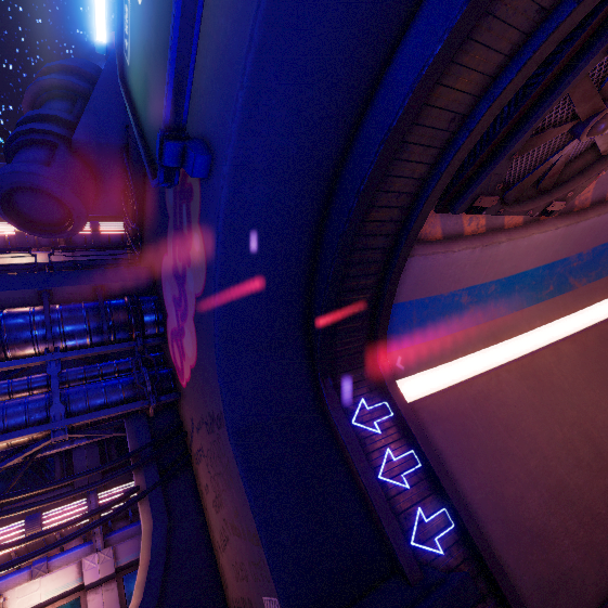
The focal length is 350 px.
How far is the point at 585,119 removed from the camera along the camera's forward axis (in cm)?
823

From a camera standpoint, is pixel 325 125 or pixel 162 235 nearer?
pixel 325 125

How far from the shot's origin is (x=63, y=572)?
422 inches

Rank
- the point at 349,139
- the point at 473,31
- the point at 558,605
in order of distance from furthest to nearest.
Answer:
the point at 558,605 > the point at 349,139 > the point at 473,31

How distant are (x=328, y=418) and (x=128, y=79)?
34.3 feet

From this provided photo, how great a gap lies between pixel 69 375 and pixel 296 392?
7953 mm

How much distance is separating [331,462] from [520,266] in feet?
34.6

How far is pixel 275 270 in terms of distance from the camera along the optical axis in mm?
8042

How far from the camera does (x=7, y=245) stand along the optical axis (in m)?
16.7

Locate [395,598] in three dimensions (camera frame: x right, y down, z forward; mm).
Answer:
(1784, 5817, 6869)

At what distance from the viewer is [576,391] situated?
1316 cm

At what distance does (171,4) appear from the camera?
550 cm

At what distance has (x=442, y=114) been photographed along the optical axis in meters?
6.83

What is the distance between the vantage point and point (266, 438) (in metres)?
8.01

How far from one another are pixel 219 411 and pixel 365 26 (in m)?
7.83

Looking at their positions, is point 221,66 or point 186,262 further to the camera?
point 186,262

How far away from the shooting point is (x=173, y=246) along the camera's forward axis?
32.1 feet

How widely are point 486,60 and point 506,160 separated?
234 cm

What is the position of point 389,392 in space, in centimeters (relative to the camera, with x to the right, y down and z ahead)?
(241, 253, 992)

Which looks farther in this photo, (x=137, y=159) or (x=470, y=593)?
(x=137, y=159)

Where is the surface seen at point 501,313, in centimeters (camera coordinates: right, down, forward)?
(759, 38, 1363)

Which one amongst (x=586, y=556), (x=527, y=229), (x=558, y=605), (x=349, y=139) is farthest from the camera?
(x=527, y=229)

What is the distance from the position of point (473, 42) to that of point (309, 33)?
109 inches
